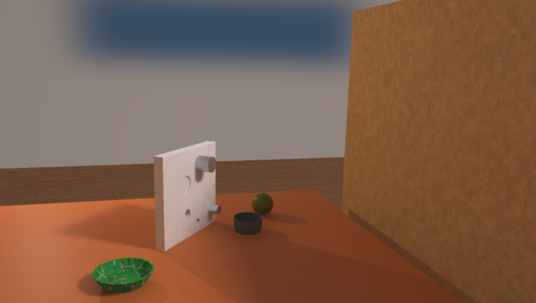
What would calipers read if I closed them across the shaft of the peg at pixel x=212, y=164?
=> Around 3.6 cm
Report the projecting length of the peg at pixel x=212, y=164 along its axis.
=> Around 3.4 cm
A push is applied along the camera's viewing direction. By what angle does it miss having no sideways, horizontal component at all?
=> Around 79°
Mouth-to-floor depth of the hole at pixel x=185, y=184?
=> Around 0.4 cm
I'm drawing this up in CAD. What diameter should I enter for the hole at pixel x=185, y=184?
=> Around 4.0 cm
